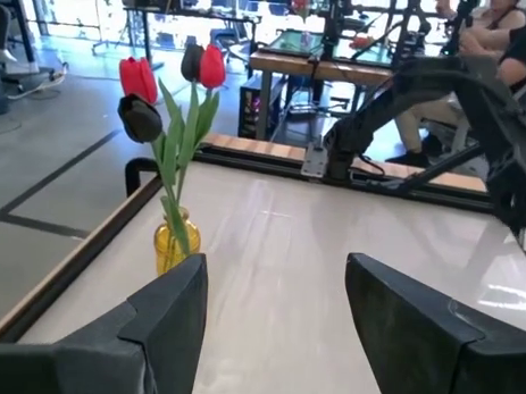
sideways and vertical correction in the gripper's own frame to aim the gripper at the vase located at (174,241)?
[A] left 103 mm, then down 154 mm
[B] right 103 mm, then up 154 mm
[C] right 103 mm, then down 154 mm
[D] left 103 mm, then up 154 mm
[A]
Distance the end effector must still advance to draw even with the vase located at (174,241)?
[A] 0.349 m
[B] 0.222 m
[A]
